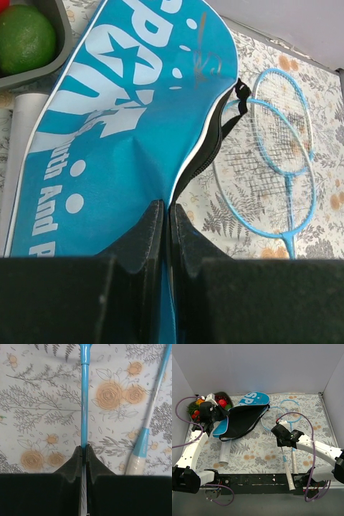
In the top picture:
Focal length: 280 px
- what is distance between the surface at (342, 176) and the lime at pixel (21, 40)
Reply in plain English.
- Measured in 3D, the distance from the surface at (342, 176) to the lime at pixel (21, 40) is 0.746 m.
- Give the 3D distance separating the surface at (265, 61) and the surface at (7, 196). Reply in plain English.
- The surface at (265, 61) and the surface at (7, 196) are 0.568 m apart.
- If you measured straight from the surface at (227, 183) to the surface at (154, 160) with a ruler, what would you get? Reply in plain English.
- The surface at (227, 183) and the surface at (154, 160) are 0.361 m apart.
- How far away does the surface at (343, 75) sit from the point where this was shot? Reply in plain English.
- The z-distance from the camera to the surface at (343, 75) is 0.842 m.
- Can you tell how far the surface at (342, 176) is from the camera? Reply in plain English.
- Looking through the camera, the surface at (342, 176) is about 0.718 m away.
